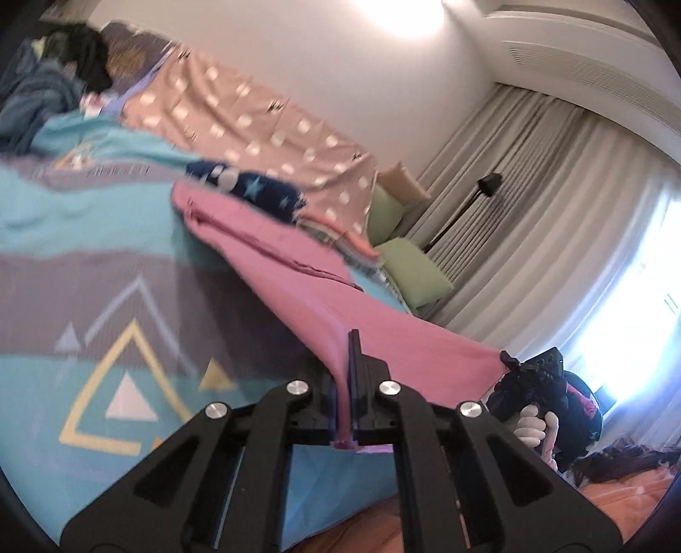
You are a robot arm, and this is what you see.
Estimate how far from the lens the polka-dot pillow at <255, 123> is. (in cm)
111.2 centimetres
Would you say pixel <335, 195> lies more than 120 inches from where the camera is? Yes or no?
no
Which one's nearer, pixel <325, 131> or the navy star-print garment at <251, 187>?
the navy star-print garment at <251, 187>
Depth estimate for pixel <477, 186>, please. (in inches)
62.9 inches
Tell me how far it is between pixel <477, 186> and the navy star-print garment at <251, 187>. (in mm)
1574 millimetres
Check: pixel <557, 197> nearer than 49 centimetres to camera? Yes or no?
no
